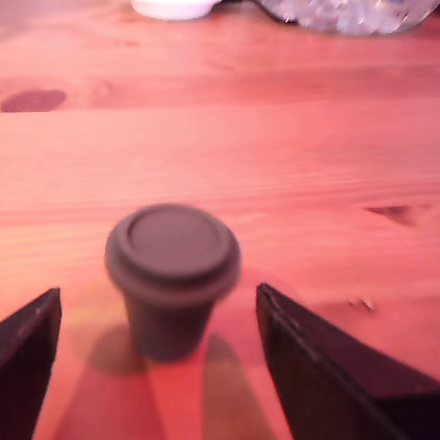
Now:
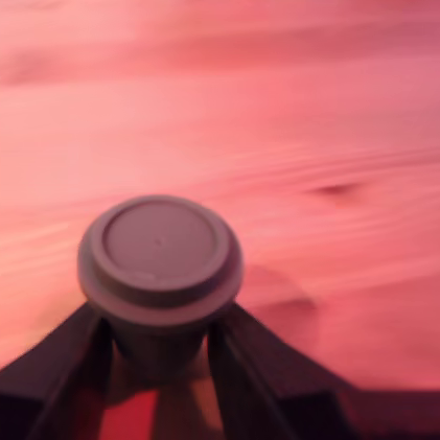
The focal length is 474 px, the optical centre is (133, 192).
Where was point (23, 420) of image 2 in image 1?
on the gripper
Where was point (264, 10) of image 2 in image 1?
[335, 50]
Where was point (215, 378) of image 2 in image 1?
on the gripper
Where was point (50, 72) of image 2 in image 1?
[128, 99]
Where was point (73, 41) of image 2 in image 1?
[150, 73]
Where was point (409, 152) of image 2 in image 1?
out of view
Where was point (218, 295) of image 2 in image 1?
on the gripper
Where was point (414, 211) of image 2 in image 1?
out of view
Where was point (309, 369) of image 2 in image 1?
on the gripper
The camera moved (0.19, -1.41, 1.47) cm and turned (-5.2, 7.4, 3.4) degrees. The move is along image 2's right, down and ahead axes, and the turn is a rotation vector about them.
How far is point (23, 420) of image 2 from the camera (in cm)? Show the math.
In image 1: it moves with the camera, so can't triangulate
Depth by eye ≈ 6.8 cm
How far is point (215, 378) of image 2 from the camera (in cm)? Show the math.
In image 1: it moves with the camera, so can't triangulate
Depth by eye ≈ 11.3 cm
